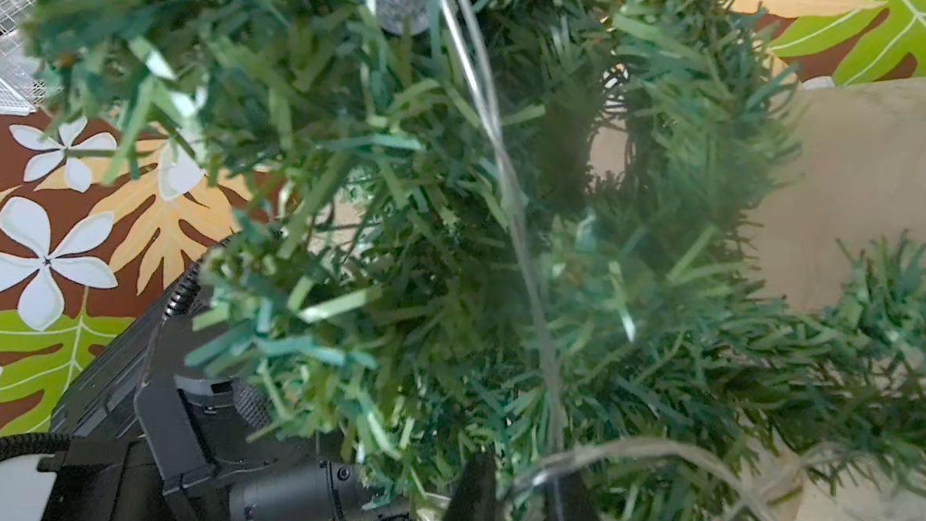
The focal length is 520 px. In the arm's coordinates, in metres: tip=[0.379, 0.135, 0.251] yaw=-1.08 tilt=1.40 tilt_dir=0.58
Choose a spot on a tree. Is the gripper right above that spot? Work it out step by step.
Tree: at (225, 43)
Where the gripper would land: below the picture
Gap right in the picture ≈ -0.013 m
Gap up in the picture ≈ 0.033 m
Picture right, in the arm's axes = (cos(yaw), sin(yaw)) = (cos(-1.08), sin(-1.08)) = (0.471, -0.882)
Picture up, in the arm's axes = (-sin(yaw), cos(yaw)) = (0.882, 0.471)
Move = gap right × picture right + gap up × picture up = -0.013 × (0.471, -0.882) + 0.033 × (0.882, 0.471) = (0.023, 0.027) m
New position = tip + move = (0.379, 0.135) + (0.023, 0.027) = (0.402, 0.162) m
Length of the move = √(0.023² + 0.027²) = 0.035 m
Lined up (within 0.02 m)? 0.035 ≥ 0.02, so no
